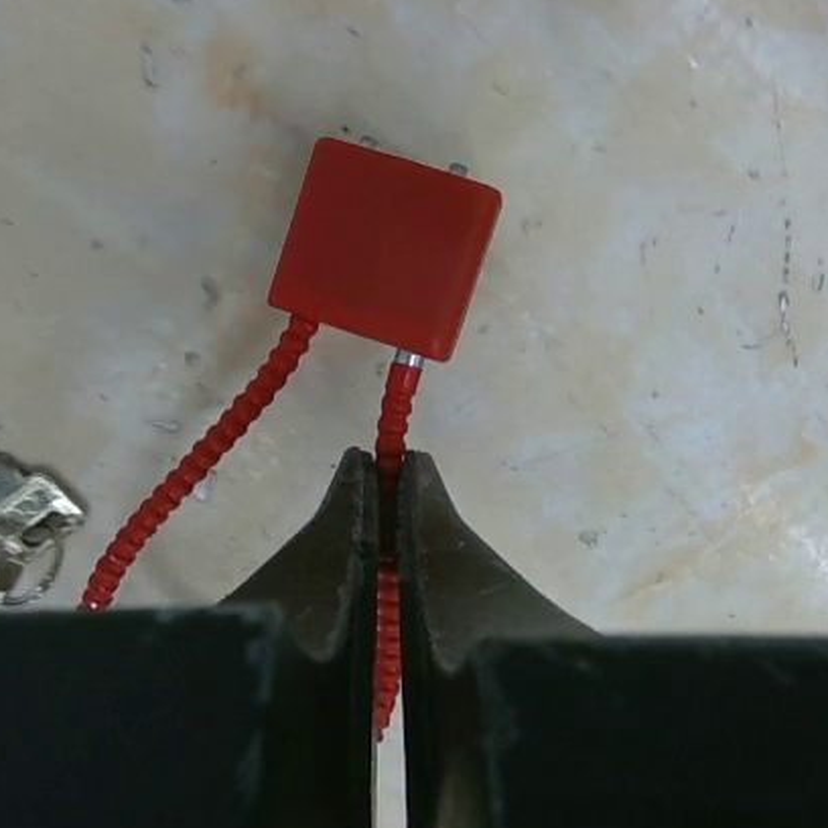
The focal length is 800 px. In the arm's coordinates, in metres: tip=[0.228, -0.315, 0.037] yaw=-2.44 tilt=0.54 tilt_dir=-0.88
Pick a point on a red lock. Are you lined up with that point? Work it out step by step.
Red lock: pixel (384, 248)
Spot straight below the gripper: (396, 427)
Gap right in the picture ≈ -0.001 m
Gap up in the picture ≈ 0.044 m
Picture right, in the arm's axes = (cos(yaw), sin(yaw)) = (cos(-2.44), sin(-2.44)) = (-0.764, -0.645)
Picture up, in the arm's axes = (-sin(yaw), cos(yaw)) = (0.645, -0.764)
Move = gap right × picture right + gap up × picture up = -0.001 × (-0.764, -0.645) + 0.044 × (0.645, -0.764) = (0.029, -0.033) m
New position = tip + move = (0.228, -0.315) + (0.029, -0.033) = (0.257, -0.348) m
Length of the move = √(0.029² + (-0.033)²) = 0.044 m
Lined up (within 0.02 m)? 0.044 ≥ 0.02, so no
